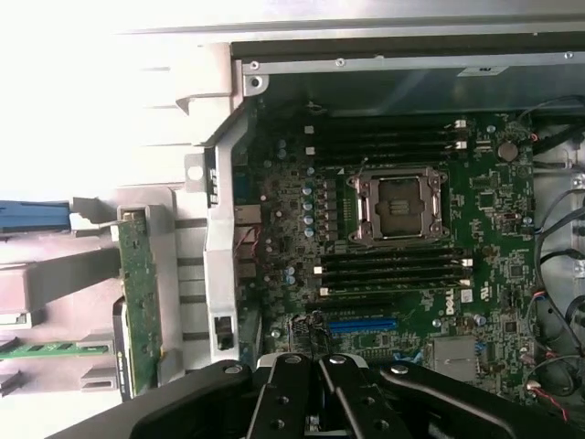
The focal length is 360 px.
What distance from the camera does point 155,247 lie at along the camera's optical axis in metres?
0.369

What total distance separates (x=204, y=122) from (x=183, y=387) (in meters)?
0.157

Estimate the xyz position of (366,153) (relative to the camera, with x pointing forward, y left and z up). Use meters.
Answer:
(0.358, -0.075, 0.070)

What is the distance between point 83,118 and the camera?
0.369 m

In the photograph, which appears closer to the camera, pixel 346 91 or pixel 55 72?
pixel 346 91

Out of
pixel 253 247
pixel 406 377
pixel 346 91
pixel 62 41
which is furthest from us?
pixel 62 41

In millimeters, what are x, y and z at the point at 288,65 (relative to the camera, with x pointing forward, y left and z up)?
(208, 2, 92)

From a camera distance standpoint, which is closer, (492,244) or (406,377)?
(406,377)

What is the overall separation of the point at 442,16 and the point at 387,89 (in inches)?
6.46

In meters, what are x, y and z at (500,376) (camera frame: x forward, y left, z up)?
(0.372, -0.218, -0.160)

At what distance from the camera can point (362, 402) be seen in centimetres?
8.4

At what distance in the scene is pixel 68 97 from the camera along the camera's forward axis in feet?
1.206

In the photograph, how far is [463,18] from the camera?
37.1 centimetres

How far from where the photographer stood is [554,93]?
0.309 metres

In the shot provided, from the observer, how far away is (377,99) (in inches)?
12.25

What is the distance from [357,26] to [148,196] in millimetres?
279

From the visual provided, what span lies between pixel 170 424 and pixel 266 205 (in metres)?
0.282

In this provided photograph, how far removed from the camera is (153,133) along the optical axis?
371mm

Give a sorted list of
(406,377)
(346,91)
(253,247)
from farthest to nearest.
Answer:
1. (253,247)
2. (346,91)
3. (406,377)

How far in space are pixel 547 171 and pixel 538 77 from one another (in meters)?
0.155

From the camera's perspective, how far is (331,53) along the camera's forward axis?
0.208m

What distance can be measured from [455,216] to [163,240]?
0.986 feet
